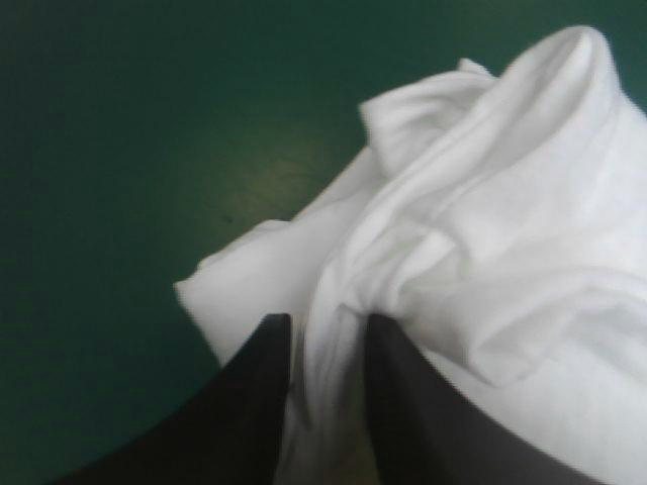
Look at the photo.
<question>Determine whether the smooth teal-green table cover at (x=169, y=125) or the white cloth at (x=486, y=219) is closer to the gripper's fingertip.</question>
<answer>The white cloth.</answer>
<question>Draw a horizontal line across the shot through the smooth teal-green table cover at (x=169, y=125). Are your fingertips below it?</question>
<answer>Yes.</answer>
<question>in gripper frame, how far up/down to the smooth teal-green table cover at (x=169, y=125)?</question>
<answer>Up 4.2 cm.</answer>
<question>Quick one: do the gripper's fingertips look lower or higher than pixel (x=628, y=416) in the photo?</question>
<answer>Higher.</answer>
